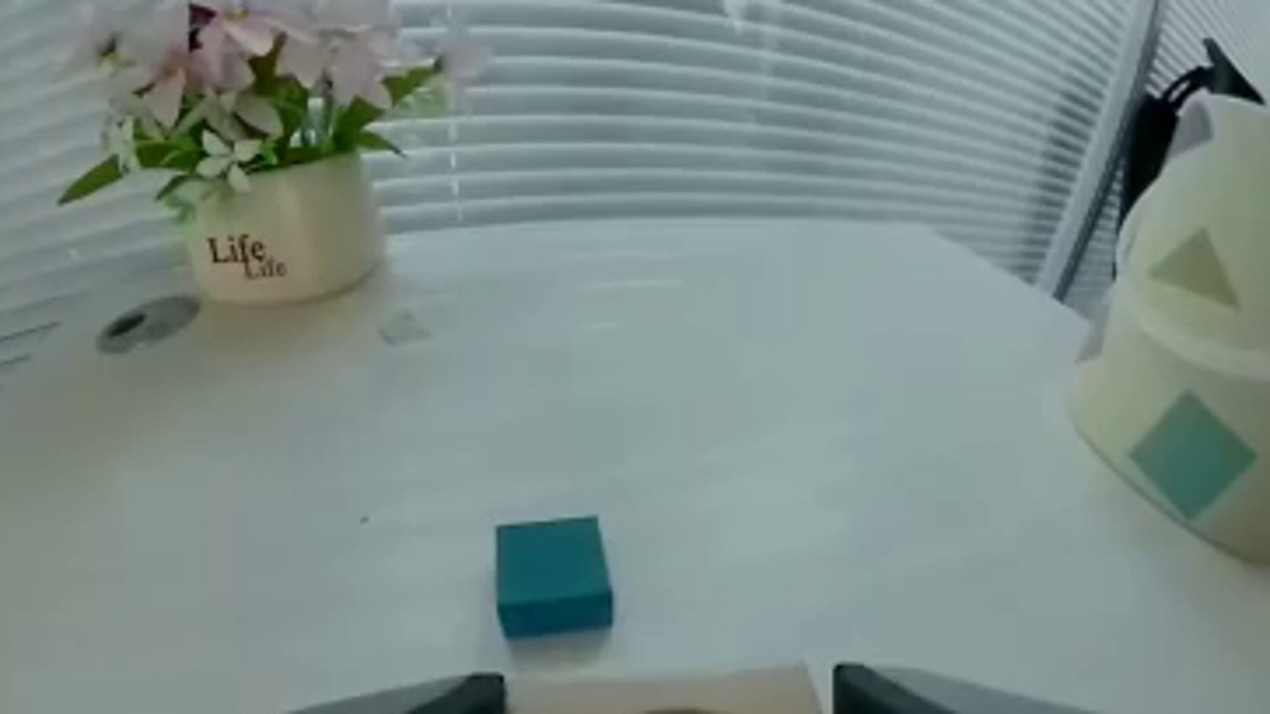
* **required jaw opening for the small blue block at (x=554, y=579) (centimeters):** 3.0
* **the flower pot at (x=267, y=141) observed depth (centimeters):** 20.1
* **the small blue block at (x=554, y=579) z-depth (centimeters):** 13.5
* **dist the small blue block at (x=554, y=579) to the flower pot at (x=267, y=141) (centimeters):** 26.1
